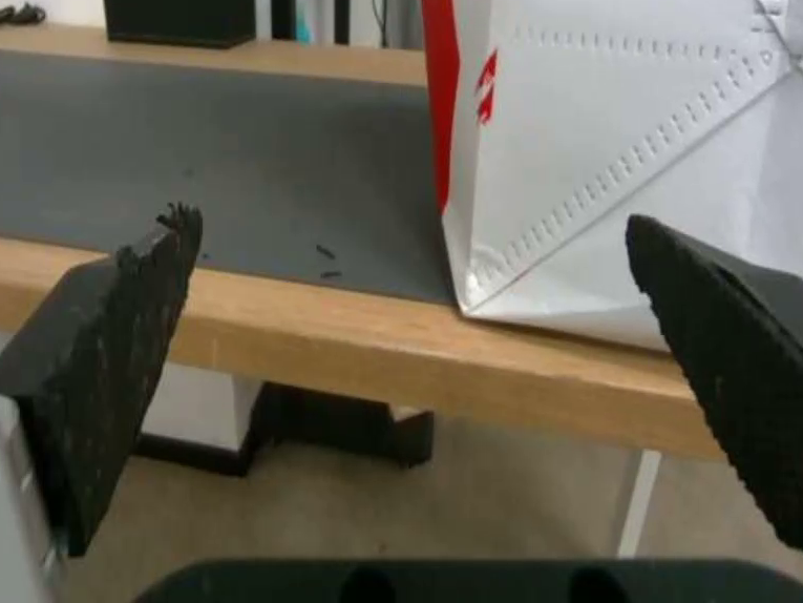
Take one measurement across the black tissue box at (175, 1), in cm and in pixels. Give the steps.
Physical size ≈ 23.0 cm
Opposite edges: (104, 0), (254, 4)
Apparent size = √((254 - 104)² + (4 - 0)²) = 150 px
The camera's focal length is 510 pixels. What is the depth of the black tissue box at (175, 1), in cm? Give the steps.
Depth = focal length · physical size / apparent size = 510 · 23.0 / 150 = 78.2 cm
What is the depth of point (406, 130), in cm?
50.0
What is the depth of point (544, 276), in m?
0.238
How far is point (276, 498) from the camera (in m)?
1.172
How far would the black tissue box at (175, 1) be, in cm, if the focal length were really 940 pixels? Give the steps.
Depth = focal length · physical size / apparent size = 940 · 23.0 / 150 = 144.1 cm
